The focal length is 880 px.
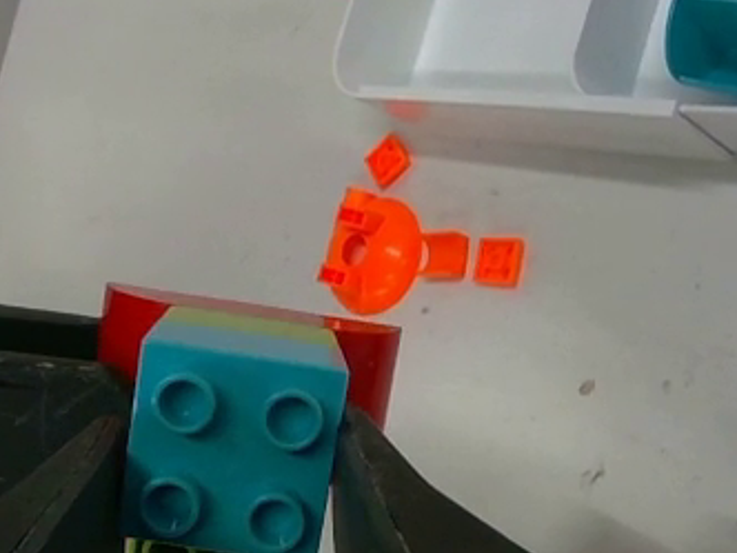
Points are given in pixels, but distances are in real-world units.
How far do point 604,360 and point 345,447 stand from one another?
6.86 inches

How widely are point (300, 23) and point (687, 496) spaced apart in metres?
0.267

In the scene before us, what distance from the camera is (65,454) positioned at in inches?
4.52

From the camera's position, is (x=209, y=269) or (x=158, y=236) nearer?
(x=209, y=269)

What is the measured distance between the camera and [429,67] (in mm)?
349

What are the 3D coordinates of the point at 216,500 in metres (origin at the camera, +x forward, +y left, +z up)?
(0.132, 0.023, -0.034)

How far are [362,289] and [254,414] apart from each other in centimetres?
21.0

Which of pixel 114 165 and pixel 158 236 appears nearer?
pixel 158 236

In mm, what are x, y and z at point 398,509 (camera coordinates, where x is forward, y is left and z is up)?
(97, -3, -26)

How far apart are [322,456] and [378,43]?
234mm

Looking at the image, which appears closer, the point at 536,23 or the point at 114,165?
the point at 536,23

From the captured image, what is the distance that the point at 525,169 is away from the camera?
0.313m

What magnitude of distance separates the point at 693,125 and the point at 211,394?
16.7 cm

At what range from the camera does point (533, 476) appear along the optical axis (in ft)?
0.937

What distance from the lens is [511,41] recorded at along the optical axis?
0.326m

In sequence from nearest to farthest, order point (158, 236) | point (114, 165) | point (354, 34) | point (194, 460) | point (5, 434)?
point (194, 460), point (5, 434), point (354, 34), point (158, 236), point (114, 165)

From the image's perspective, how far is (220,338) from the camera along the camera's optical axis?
0.137 m

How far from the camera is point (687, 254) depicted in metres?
0.270

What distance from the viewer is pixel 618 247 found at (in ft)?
0.932

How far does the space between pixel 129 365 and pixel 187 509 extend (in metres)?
0.044

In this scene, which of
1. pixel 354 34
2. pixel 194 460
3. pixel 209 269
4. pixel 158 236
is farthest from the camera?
pixel 158 236

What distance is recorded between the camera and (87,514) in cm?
10.2

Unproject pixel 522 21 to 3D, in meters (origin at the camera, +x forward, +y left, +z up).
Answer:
(0.325, -0.054, 0.091)
